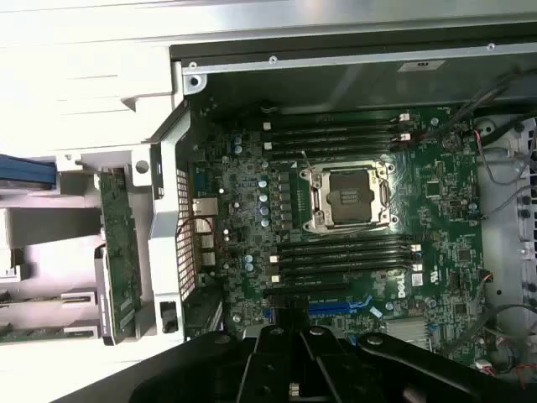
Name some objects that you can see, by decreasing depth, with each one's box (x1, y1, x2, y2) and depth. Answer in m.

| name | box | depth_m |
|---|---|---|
| black cable | [482, 108, 537, 147] | 0.368 |
| green computer motherboard | [189, 107, 483, 351] | 0.355 |
| black memory slot | [271, 146, 389, 161] | 0.352 |
| black memory slot | [277, 234, 414, 256] | 0.352 |
| black memory slot | [281, 259, 412, 278] | 0.351 |
| black memory slot | [271, 138, 392, 154] | 0.351 |
| black memory slot | [270, 115, 400, 133] | 0.351 |
| black memory slot | [272, 133, 393, 149] | 0.351 |
| black memory slot | [278, 249, 412, 270] | 0.350 |
| black memory slot | [263, 283, 350, 298] | 0.350 |
| black memory slot | [263, 126, 399, 142] | 0.350 |
| black cable | [441, 304, 537, 356] | 0.350 |
| blue plastic part | [309, 296, 373, 316] | 0.347 |
| blue plastic part | [0, 154, 57, 186] | 0.271 |
| black cable | [420, 68, 537, 139] | 0.266 |

